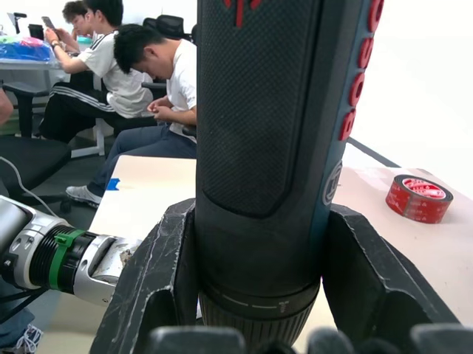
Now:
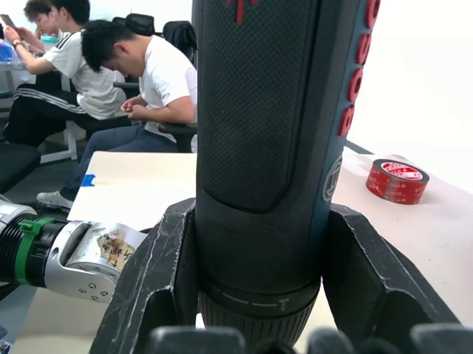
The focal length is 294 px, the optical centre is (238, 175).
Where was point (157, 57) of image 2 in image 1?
[185, 61]
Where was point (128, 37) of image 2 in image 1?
[158, 41]
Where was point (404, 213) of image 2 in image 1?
[424, 232]
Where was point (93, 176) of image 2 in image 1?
[118, 180]
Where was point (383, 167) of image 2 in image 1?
[404, 183]
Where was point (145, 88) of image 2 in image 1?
[172, 91]
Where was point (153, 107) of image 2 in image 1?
[178, 109]
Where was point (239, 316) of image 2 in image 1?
on the gripper
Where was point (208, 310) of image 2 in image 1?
on the gripper
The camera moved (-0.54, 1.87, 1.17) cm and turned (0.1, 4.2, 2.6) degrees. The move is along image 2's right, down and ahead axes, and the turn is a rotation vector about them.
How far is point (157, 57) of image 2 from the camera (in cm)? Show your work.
In image 1: (185, 61)
Lens distortion: small
With the camera's turn undone = (185, 61) rotated by (-0.1, -4.2, -2.6) degrees = (157, 63)
Shift in y = 63 − 57 = 6 px, too small to triangulate
Depth ≈ 119.6 cm
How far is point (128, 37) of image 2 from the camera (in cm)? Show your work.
In image 1: (158, 41)
Lens distortion: small
With the camera's turn undone = (158, 41) rotated by (-0.1, -4.2, -2.6) degrees = (128, 43)
Shift in y = 43 − 37 = 6 px, too small to triangulate
Depth ≈ 118.8 cm
